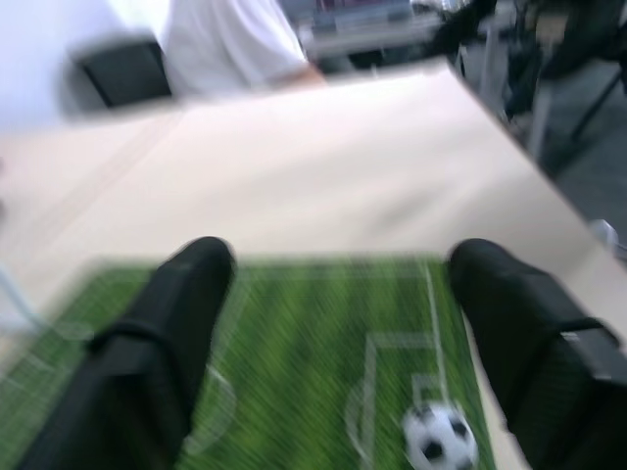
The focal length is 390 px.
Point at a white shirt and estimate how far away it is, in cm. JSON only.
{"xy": [230, 43], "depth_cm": 90.6}
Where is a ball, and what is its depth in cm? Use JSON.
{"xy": [438, 438], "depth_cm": 12.9}
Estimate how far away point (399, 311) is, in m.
0.193
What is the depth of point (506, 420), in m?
0.081
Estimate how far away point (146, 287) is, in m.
0.079
